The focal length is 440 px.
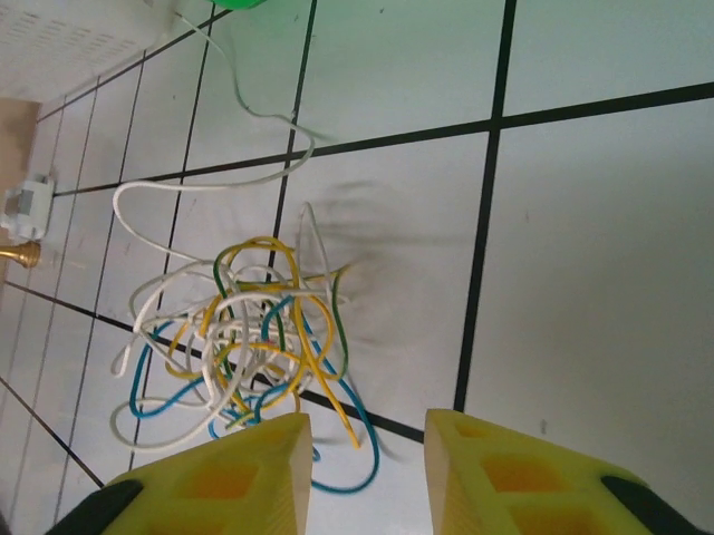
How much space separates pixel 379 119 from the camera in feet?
0.555

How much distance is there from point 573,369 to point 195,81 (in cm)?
26.9

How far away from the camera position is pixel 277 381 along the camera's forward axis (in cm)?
18.0

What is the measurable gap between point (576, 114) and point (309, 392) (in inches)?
5.15

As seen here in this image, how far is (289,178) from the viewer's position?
200 mm

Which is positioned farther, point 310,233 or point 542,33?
point 310,233

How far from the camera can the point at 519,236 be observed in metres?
0.127

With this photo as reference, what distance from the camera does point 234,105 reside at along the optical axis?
241 mm

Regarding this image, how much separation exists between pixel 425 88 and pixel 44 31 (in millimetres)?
276

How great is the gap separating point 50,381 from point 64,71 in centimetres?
26.3

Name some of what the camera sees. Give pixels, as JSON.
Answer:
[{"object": "cables", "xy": [251, 347]}]

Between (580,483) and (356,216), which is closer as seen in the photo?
(580,483)

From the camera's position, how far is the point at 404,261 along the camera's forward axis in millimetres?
152

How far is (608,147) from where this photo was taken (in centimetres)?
11.5

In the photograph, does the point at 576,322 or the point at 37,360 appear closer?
the point at 576,322

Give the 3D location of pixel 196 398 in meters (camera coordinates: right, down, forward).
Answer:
(-0.081, 0.064, 0.222)

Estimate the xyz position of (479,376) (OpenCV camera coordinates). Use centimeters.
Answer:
(3.6, 3.0, 12.9)

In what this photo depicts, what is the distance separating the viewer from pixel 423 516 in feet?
0.437
